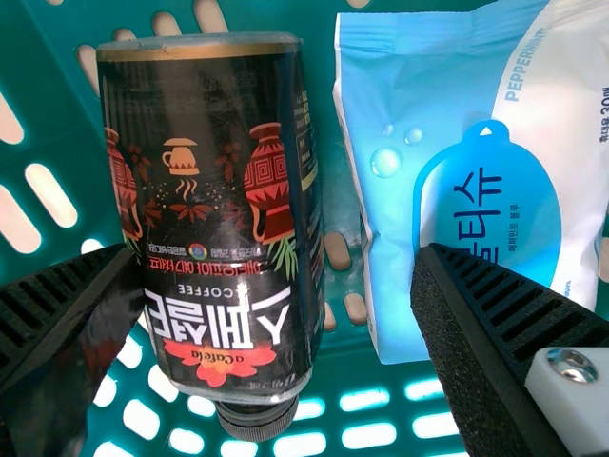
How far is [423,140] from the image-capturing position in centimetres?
10.6

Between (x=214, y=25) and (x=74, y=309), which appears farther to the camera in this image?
(x=214, y=25)

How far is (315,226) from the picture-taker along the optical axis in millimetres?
130

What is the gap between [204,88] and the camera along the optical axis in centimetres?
9.1

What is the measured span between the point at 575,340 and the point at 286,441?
0.512 ft

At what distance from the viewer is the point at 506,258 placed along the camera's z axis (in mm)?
117

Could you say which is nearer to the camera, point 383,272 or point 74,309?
point 74,309

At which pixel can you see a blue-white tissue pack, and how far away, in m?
(456,181), 0.109 m

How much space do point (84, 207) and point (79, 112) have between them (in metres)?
0.04

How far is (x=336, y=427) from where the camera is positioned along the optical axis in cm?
18.3

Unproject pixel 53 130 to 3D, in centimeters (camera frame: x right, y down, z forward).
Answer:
(-10.0, -3.7, 14.6)

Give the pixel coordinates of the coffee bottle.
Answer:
(217,219)

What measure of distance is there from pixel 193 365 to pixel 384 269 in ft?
0.23

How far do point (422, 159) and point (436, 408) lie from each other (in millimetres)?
130

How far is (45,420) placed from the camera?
0.228ft

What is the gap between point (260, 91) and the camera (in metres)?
0.10

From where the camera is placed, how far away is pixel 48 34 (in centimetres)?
14.3

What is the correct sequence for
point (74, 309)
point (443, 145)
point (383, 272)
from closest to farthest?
point (74, 309) → point (443, 145) → point (383, 272)

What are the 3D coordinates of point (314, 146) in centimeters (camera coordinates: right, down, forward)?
(0.3, -2.6, 12.8)
